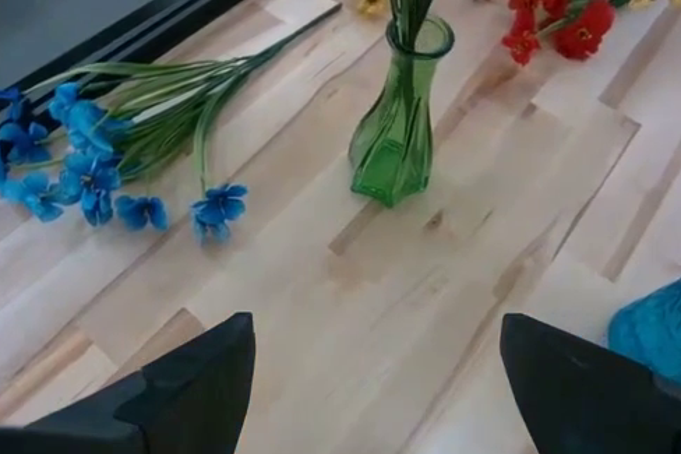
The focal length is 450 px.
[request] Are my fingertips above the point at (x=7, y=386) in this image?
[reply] Yep.
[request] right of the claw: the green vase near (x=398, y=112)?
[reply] yep
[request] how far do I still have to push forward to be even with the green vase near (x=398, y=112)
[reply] The green vase near (x=398, y=112): 7.9 in.
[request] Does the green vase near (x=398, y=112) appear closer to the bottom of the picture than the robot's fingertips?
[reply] Nope.
